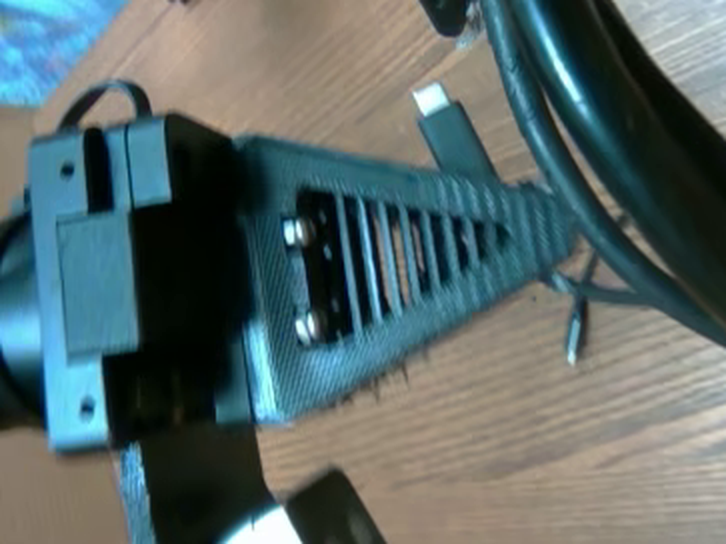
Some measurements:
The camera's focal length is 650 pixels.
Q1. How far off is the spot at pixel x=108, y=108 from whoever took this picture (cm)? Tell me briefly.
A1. The depth of the spot at pixel x=108, y=108 is 79.3cm.

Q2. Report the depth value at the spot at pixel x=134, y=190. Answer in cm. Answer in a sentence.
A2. From the lens, the spot at pixel x=134, y=190 is about 13.7cm away.

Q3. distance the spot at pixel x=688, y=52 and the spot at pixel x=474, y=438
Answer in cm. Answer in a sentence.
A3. The real-world distance between the spot at pixel x=688, y=52 and the spot at pixel x=474, y=438 is approximately 29.3cm.

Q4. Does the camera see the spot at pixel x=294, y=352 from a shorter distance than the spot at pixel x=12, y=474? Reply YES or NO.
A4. YES.

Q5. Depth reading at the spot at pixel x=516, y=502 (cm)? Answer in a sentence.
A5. The distance from the camera to the spot at pixel x=516, y=502 is 44.6cm.

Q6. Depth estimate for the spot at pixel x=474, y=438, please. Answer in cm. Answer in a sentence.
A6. The distance between the lens and the spot at pixel x=474, y=438 is 46.5cm.

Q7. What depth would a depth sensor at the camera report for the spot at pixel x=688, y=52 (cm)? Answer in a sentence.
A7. The camera is separated from the spot at pixel x=688, y=52 by 32.1cm.

